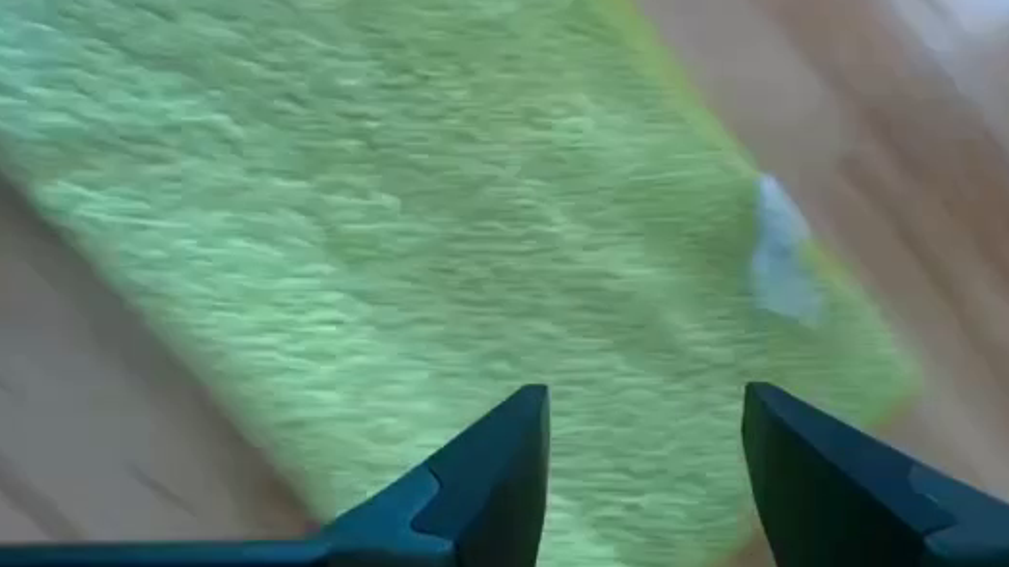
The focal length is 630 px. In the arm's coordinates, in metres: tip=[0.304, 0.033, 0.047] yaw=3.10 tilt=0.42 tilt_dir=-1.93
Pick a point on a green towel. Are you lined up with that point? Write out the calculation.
Green towel: pixel (361, 149)
Going straight down, the gripper lands at: (597, 380)
Error right in the picture ≈ -0.062 m
Error up in the picture ≈ 0.059 m
Picture right, in the arm's axes = (cos(yaw), sin(yaw)) = (cos(3.10), sin(3.10)) = (-0.999, 0.042)
Picture up, in the arm's axes = (-sin(yaw), cos(yaw)) = (-0.042, -0.999)
Move = error right × picture right + error up × picture up = -0.062 × (-0.999, 0.042) + 0.059 × (-0.042, -0.999) = (0.059, -0.062) m
New position = tip + move = (0.304, 0.033) + (0.059, -0.062) = (0.363, -0.029) m
Length of the move = √(0.059² + (-0.062)²) = 0.086 m
Lined up (within 0.02 m)? 0.086 ≥ 0.02, so no
